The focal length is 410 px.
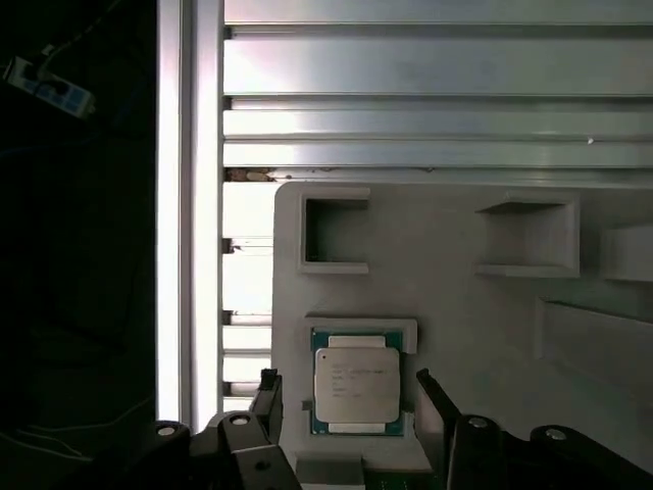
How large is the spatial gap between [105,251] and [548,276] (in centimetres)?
110.4

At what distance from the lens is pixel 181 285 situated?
22.4 centimetres

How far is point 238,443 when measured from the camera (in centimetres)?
9.4

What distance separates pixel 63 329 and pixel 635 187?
1223 millimetres

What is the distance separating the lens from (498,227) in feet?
0.709

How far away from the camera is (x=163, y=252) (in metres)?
0.224

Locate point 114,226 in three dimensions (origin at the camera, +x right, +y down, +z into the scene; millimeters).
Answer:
(-549, -70, 1051)

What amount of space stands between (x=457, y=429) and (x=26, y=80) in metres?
1.345

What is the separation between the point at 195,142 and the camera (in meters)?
0.226

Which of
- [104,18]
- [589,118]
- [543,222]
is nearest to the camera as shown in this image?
[543,222]

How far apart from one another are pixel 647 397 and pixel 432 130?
155 millimetres

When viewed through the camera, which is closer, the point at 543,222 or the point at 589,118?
the point at 543,222

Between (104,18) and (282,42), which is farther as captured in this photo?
(104,18)

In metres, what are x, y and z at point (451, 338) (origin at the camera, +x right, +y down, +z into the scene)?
(0.068, 0.046, 0.216)

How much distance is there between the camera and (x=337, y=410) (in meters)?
0.203

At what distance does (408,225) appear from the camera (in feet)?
0.714

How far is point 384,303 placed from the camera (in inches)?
8.55
